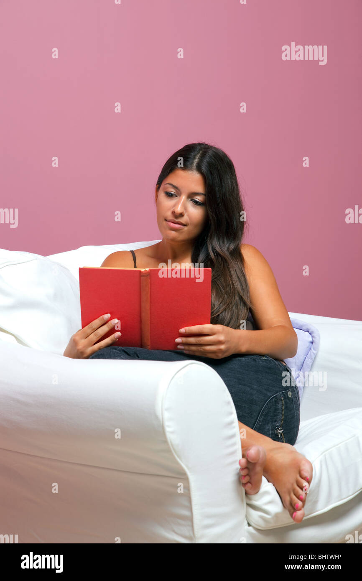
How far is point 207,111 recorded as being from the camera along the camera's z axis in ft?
8.93

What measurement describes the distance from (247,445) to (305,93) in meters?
2.42

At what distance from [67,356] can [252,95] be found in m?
2.03

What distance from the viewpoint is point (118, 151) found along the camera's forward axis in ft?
8.34

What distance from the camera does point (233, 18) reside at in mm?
2721

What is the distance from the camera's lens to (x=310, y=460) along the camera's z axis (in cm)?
103

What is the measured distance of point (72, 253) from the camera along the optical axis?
71.3 inches

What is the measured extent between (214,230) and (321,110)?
1769mm

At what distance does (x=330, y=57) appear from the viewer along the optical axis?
296 centimetres

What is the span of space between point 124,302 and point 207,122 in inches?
69.7

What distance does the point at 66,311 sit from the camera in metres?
1.46

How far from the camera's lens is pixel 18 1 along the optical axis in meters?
2.29

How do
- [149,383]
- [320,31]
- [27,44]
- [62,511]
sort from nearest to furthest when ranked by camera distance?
[149,383] < [62,511] < [27,44] < [320,31]

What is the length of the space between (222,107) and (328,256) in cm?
103

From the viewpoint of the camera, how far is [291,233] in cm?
299

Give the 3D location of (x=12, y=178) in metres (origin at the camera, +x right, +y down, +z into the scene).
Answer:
(-0.73, -0.49, 2.36)

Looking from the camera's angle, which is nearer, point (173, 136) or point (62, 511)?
point (62, 511)

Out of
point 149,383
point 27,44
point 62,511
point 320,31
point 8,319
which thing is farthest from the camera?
point 320,31

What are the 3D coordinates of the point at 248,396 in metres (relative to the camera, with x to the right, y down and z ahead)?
(0.15, 0.23, 1.18)

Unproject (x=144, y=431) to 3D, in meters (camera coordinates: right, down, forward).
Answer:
(-0.06, 0.21, 0.82)

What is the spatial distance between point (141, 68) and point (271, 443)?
2.04 metres

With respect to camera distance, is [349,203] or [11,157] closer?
[11,157]

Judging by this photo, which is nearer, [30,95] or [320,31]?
[30,95]
